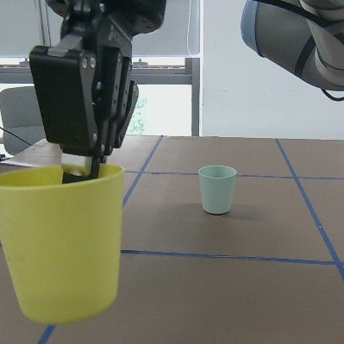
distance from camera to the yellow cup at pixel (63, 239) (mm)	246
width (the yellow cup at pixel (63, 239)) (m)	0.076
